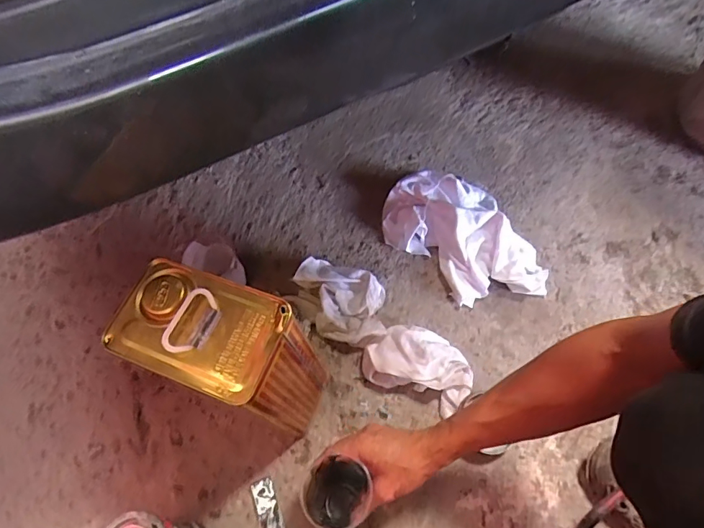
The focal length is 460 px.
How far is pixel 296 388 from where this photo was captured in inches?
23.58

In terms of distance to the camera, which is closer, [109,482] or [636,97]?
[109,482]

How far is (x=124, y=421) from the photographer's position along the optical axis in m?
0.65

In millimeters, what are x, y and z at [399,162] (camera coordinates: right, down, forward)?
(88, -188, 840)

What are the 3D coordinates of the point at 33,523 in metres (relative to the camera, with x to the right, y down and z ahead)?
(-0.410, 0.334, 0.586)

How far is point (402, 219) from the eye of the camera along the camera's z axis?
740 millimetres

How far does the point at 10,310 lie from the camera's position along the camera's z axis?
738mm

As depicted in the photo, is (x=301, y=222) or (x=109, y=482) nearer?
(x=109, y=482)

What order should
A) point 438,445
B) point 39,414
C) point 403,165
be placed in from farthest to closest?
point 403,165 > point 39,414 > point 438,445

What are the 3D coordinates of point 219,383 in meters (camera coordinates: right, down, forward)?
(-0.120, 0.109, 0.413)

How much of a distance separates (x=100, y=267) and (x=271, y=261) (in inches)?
11.47

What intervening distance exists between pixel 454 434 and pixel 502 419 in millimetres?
55

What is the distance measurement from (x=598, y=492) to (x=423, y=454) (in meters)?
0.23

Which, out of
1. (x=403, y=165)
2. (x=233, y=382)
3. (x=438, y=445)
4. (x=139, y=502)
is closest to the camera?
(x=233, y=382)

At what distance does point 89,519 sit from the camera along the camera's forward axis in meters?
0.58

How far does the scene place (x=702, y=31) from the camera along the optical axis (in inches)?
36.23

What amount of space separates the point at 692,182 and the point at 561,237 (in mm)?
250

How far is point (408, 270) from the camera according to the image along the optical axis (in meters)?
0.73

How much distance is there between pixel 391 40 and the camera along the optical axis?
43.0cm

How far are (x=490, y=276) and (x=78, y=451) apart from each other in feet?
2.10

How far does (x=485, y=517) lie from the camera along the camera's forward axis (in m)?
0.55

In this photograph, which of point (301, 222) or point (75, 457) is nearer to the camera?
point (75, 457)

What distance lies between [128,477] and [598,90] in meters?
1.03
